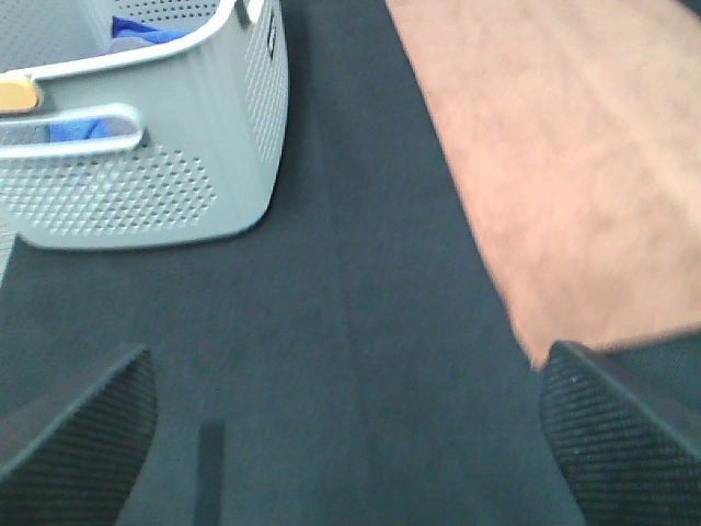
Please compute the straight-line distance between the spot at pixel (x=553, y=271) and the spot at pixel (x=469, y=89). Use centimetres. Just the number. 24
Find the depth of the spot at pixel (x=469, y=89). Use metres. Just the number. 0.58
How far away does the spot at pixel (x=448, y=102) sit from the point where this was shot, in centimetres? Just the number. 57
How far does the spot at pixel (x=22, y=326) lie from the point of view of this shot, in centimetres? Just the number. 43
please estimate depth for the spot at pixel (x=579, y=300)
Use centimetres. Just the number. 41
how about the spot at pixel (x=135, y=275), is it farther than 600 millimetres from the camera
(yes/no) no
